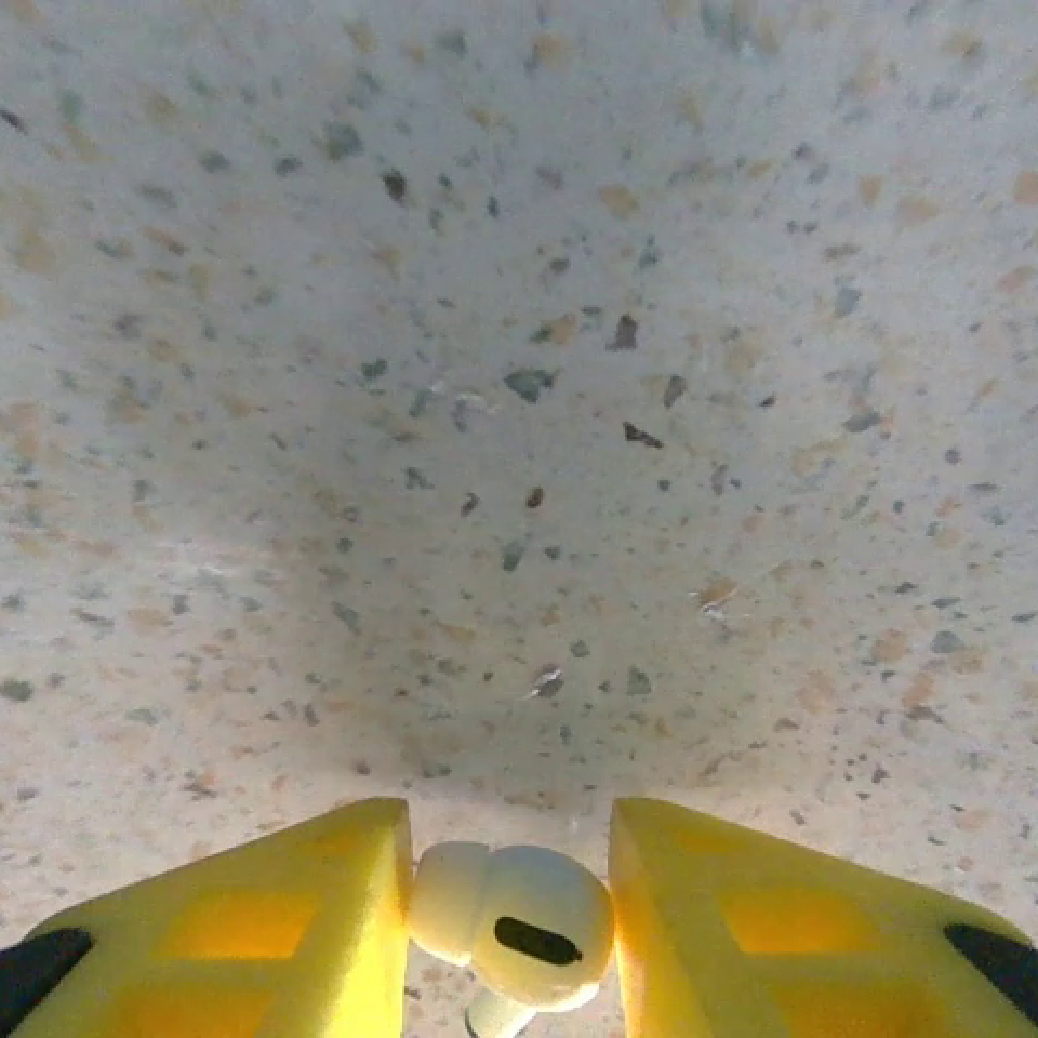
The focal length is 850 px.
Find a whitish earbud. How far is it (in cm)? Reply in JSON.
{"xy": [517, 913], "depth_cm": 8.7}
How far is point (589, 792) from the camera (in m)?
0.10
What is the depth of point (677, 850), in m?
0.08
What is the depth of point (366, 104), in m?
0.07
